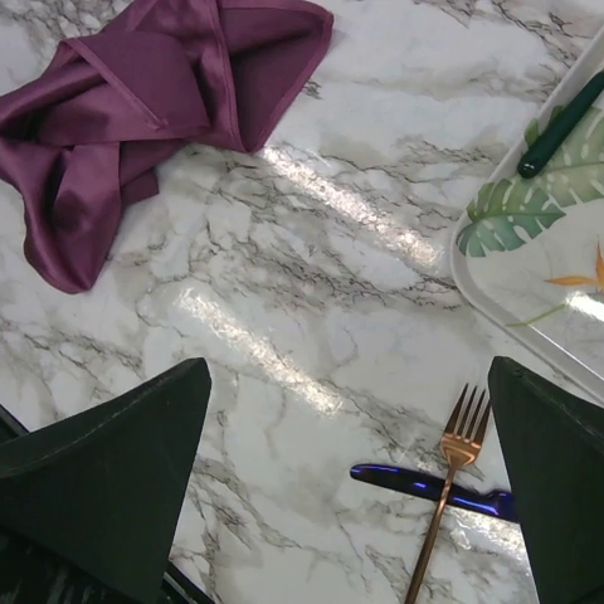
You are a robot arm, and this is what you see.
Prompt: State whether the gripper appears to the left or right of the tray seen at 527,239 in the photo.
Response: Left.

Prompt: In a straight line, is the fork seen at 461,434 within 40 cm of where the gripper's fingertips are? (Y/N)
Response: Y.

Prompt: So, are my fingers currently right of the knife seen at 395,477? (Y/N)
Response: N.

